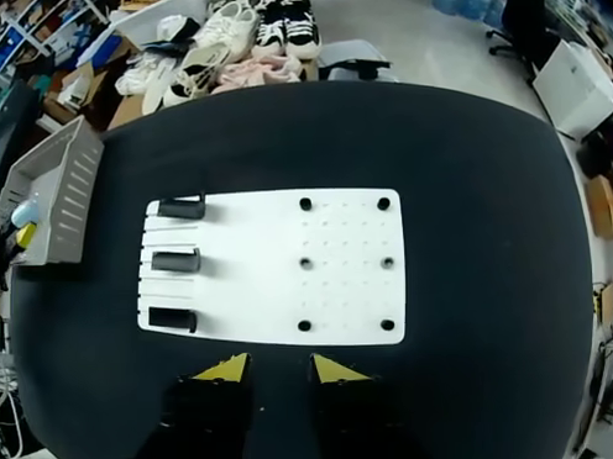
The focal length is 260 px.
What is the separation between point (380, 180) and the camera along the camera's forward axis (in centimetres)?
28.0

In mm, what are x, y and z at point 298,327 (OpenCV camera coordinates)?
(-7, 94, 238)

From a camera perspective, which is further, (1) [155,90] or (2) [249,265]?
(1) [155,90]

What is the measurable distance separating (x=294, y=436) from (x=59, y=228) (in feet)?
1.34

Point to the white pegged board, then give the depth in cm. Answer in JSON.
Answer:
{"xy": [350, 268], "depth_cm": 25.0}

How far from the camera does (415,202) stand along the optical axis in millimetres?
270

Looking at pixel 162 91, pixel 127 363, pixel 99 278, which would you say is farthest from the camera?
pixel 162 91

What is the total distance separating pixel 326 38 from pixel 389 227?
1.70 metres

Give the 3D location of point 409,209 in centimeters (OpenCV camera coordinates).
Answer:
(11.3, -2.4, 26.9)

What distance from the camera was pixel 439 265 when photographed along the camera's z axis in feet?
0.82

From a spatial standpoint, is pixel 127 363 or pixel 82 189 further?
pixel 82 189

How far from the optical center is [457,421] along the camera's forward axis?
0.20 m

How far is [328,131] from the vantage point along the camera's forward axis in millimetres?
303

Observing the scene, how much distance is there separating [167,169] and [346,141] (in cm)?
23.4

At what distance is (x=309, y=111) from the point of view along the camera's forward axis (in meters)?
0.31

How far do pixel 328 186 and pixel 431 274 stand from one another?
14.5 centimetres

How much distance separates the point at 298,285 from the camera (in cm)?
24.9

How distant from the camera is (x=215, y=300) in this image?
0.25 metres
